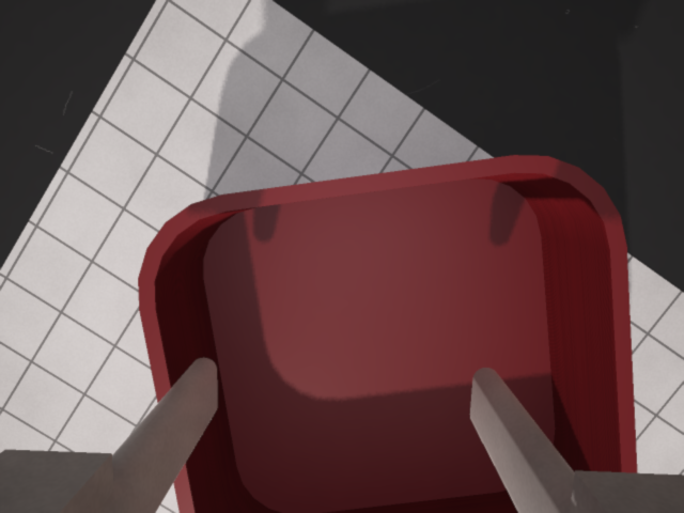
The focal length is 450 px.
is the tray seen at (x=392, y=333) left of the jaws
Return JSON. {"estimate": false}
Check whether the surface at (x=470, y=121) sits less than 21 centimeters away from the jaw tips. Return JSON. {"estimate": true}
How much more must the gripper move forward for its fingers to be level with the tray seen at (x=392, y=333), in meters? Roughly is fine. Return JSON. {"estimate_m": 0.04}
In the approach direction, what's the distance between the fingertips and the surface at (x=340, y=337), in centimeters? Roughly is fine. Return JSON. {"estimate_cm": 4}
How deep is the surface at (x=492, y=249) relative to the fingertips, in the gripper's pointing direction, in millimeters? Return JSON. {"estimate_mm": 39}
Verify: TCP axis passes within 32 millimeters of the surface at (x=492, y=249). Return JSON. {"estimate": false}
